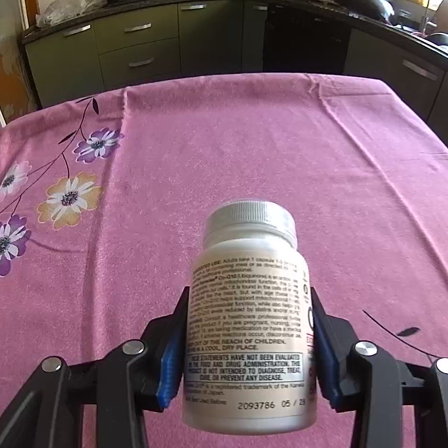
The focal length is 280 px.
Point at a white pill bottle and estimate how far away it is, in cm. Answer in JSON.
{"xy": [249, 329], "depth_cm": 7.6}
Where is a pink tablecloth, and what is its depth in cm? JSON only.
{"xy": [251, 165], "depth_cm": 25.6}
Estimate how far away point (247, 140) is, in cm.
28.1
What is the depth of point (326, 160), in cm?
26.7
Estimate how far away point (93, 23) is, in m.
0.985
